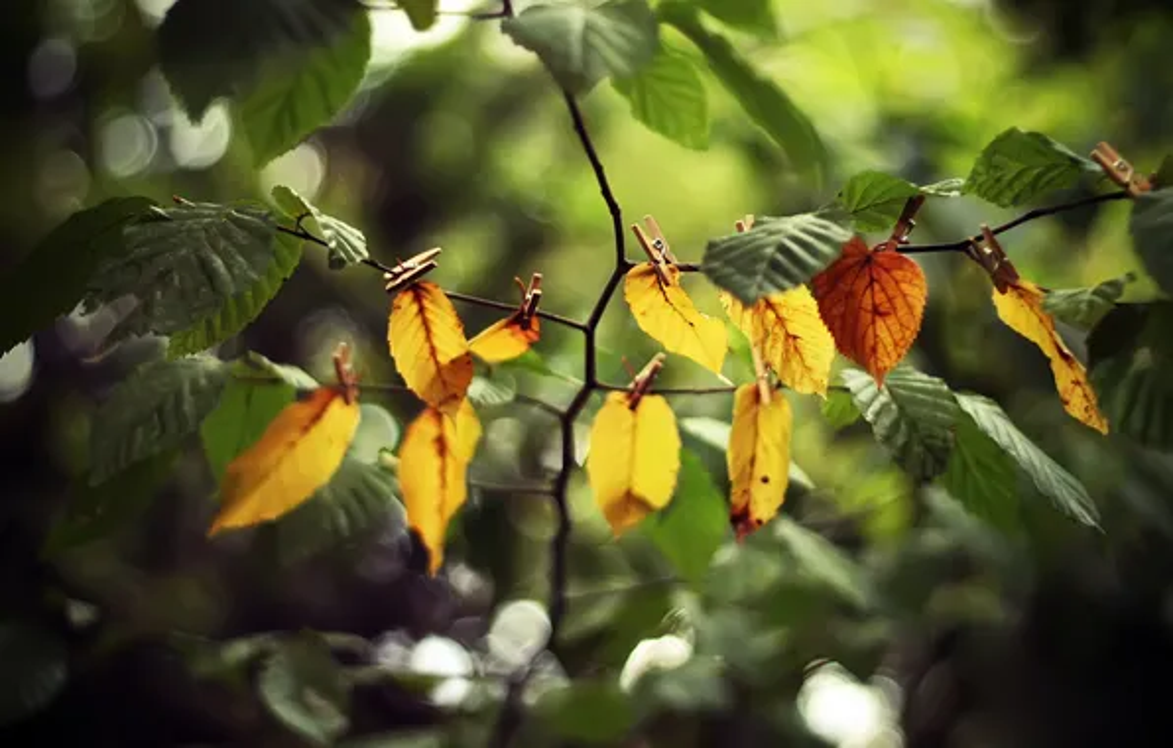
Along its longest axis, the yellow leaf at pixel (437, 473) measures 7.3 cm.
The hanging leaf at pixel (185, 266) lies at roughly 53.4 cm from the camera.
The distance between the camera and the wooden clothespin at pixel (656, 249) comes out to 59.1 cm.
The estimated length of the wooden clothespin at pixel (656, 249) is 2.8 cm.
